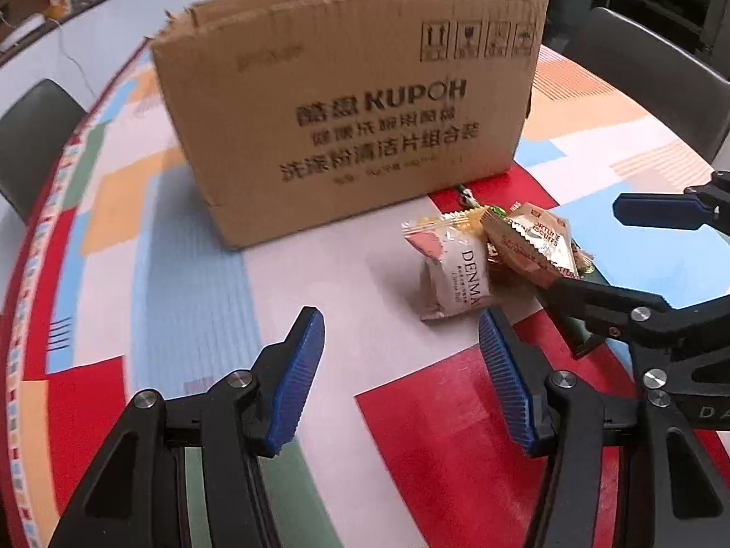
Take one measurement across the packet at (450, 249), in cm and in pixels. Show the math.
Actual span ≈ 5.4 cm
Opposite edges: (443, 214), (464, 312)
Span in pixels = sqrt((464 - 443)^2 + (312 - 214)^2) = 100 px
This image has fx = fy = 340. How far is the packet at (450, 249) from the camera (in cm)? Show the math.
Distance from the camera = focal length * actual span / span in pixels = 340 * 5.4 / 100 = 18.4 cm
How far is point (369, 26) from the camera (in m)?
0.145
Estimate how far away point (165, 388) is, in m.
0.152
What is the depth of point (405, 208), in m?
0.250
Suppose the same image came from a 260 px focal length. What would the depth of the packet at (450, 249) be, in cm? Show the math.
Distance from the camera = focal length * actual span / span in pixels = 260 * 5.4 / 100 = 14.0 cm
